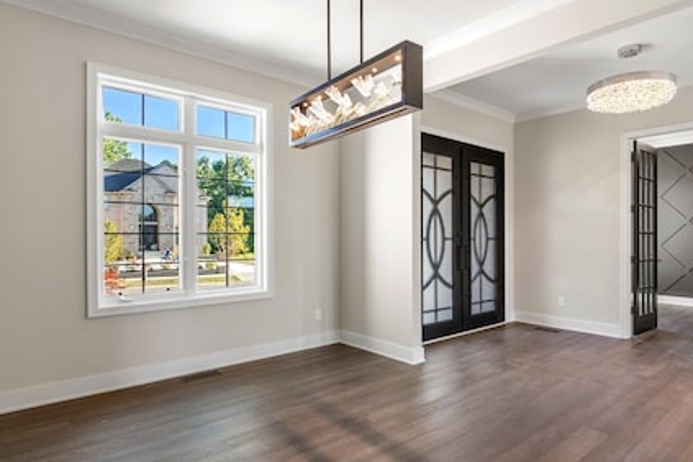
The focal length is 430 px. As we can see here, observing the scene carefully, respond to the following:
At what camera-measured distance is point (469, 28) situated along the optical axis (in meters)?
3.56

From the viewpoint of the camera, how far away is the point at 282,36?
3976 millimetres

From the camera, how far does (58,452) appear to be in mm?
2774

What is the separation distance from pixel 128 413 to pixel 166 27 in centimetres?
308

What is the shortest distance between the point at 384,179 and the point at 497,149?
7.30 ft

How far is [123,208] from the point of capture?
4045mm

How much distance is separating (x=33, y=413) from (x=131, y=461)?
49.1 inches

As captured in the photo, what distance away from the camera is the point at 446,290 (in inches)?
210

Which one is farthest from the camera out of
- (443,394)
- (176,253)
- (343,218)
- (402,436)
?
(343,218)

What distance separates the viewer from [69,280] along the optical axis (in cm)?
368

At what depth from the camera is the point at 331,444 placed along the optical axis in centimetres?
267

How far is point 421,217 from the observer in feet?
16.3

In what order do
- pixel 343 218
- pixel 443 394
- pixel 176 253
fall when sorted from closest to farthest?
1. pixel 443 394
2. pixel 176 253
3. pixel 343 218

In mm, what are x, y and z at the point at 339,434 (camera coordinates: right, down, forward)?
(-23, 1314, 2795)

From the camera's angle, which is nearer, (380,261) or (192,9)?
(192,9)

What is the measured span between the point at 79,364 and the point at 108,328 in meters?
0.32

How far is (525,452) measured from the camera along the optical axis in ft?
7.93

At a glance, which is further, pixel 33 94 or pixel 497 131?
pixel 497 131

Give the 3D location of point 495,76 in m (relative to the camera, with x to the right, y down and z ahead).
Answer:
(1.64, -1.68, 4.54)

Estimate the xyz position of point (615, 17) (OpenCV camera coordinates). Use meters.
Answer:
(1.74, -1.38, 2.60)

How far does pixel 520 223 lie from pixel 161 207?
4623 mm

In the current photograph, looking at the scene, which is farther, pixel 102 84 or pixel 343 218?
pixel 343 218

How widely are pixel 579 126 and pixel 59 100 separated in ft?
18.3
